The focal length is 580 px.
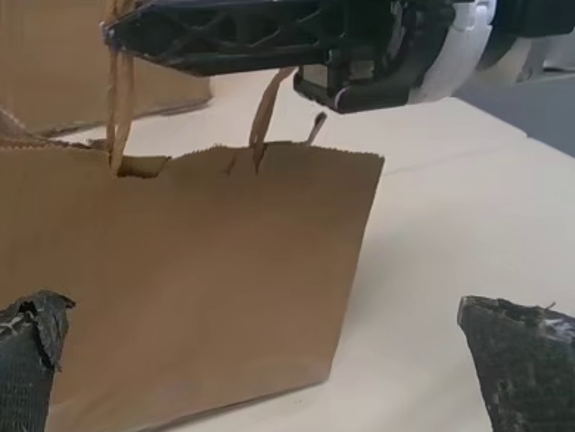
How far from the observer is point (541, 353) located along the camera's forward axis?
0.082 meters

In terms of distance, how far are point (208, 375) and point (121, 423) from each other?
43mm

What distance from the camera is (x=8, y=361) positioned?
7.3 centimetres

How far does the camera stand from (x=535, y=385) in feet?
0.272

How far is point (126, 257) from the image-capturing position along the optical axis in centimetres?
19.9

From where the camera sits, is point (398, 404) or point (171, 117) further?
point (171, 117)

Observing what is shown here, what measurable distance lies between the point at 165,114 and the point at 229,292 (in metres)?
0.361

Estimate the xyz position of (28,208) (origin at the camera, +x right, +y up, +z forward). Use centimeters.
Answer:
(-7.9, 0.2, 17.0)

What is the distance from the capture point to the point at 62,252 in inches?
7.18

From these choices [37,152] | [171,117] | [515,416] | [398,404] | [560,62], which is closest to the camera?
[515,416]

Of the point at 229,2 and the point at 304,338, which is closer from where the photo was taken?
the point at 229,2

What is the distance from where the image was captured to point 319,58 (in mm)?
198

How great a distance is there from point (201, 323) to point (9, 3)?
0.992 feet

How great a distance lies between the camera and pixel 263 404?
0.955 ft

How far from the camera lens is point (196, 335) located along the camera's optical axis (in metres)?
0.239

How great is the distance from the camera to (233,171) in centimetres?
20.9

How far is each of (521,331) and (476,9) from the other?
151mm

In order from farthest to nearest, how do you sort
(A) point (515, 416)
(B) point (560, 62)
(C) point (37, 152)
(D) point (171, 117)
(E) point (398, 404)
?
(D) point (171, 117) → (E) point (398, 404) → (B) point (560, 62) → (C) point (37, 152) → (A) point (515, 416)

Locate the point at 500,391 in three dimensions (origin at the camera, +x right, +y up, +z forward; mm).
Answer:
(33, -28, 93)

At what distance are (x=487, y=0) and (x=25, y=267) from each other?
177mm

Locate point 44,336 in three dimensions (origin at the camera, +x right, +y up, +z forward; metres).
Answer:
(-0.039, -0.019, 0.088)

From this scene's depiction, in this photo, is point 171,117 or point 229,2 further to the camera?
point 171,117

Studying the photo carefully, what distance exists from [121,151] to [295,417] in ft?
0.567
